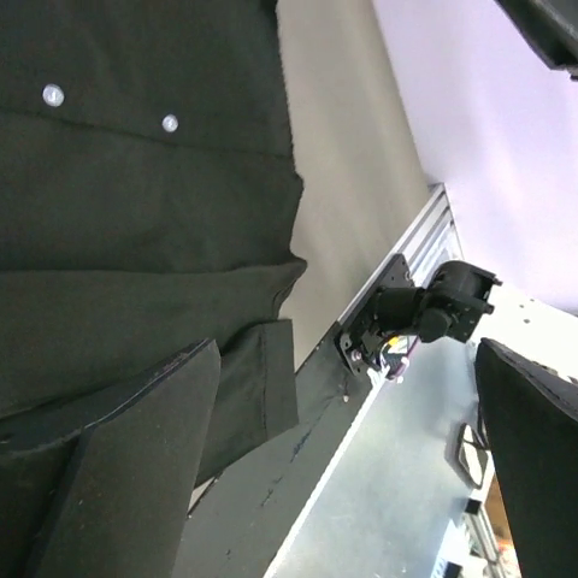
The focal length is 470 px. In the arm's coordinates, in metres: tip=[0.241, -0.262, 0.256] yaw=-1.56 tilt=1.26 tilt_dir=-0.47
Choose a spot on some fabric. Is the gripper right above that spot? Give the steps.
Fabric: at (116, 240)
Spot straight below the gripper: (34, 351)
Error right in the image ≈ 0.046 m
Error up in the image ≈ 0.080 m
Image right, in the arm's axes = (cos(yaw), sin(yaw)) = (cos(-1.56), sin(-1.56)) = (0.011, -1.000)
Image up, in the arm's axes = (-sin(yaw), cos(yaw)) = (1.000, 0.011)
Move = error right × image right + error up × image up = 0.046 × (0.011, -1.000) + 0.080 × (1.000, 0.011) = (0.081, -0.045) m
New position = tip + move = (0.241, -0.262) + (0.081, -0.045) = (0.322, -0.307) m
Distance to move = √(0.081² + (-0.045)²) = 0.093 m
Lined up (within 0.02 m)? 0.093 ≥ 0.02, so no
